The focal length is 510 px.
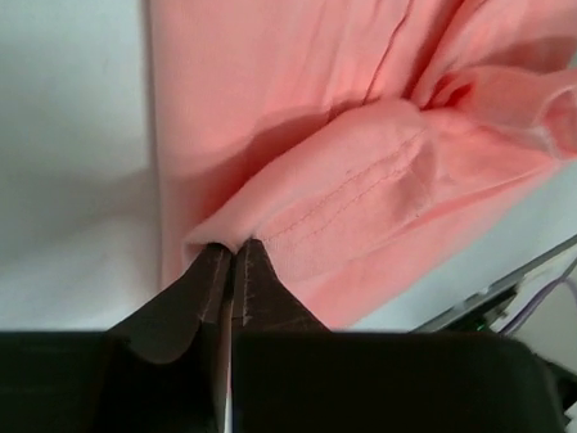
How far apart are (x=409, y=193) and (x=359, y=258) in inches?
1.44

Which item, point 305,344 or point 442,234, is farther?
point 442,234

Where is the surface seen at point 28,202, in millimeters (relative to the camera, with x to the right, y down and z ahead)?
(-71, -4, 133)

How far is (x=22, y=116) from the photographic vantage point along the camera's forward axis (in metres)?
0.116

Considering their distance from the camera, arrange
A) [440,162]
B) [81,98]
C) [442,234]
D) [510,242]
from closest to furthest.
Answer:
[81,98]
[440,162]
[442,234]
[510,242]

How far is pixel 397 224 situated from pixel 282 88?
0.270ft

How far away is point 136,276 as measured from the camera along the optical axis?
18.5 cm

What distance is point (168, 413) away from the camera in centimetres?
5.4

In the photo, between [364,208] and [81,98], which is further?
[364,208]

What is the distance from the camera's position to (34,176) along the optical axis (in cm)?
12.9

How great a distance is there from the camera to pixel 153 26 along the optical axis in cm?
12.0

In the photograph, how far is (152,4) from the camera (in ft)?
0.382

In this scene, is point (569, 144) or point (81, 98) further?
point (569, 144)

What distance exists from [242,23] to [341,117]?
5.9 centimetres

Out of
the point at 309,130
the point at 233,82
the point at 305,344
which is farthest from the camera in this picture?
the point at 309,130

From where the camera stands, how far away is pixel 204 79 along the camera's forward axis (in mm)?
137

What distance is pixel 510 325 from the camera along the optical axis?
29.84 inches

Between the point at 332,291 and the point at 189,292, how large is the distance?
5.30 inches

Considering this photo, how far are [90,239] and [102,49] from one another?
0.065 m

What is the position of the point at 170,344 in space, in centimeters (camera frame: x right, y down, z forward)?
(-1.7, 1.8, 7.2)

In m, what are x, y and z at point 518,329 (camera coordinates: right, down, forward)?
(0.385, 0.189, 0.879)

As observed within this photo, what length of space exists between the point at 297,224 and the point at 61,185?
0.078 metres

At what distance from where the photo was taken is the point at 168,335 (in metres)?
0.077
